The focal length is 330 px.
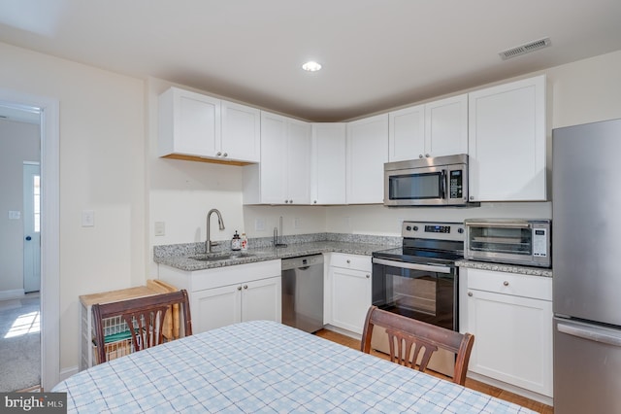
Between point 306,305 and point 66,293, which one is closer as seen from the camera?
point 66,293

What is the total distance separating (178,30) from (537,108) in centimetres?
245

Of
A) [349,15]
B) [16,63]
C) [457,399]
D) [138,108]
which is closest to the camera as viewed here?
[457,399]

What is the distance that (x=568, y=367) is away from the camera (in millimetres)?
1861

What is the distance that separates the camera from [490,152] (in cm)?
254

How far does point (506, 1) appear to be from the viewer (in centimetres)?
171

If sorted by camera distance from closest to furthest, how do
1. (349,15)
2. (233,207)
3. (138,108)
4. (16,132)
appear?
(349,15)
(138,108)
(233,207)
(16,132)

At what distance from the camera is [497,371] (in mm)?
2281

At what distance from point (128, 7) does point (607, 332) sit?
10.0ft

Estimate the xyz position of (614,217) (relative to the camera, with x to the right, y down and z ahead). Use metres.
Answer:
(1.57, 0.05, 1.70)

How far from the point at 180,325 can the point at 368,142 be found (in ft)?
7.68

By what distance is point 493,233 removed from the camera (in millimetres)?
2389

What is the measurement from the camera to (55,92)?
234 centimetres

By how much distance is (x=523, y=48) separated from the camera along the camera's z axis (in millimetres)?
2195

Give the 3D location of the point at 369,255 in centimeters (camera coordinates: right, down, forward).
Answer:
(53, 43, 297)

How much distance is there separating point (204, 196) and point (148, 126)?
0.74 m

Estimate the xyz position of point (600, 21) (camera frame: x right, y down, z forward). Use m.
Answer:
(1.67, -1.07, 1.90)

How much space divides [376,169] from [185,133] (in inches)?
69.9

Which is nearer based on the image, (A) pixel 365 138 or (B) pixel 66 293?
(B) pixel 66 293

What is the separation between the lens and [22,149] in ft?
15.2

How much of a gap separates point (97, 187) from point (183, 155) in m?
0.67

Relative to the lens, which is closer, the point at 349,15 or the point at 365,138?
the point at 349,15

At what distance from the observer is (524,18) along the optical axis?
73.5 inches
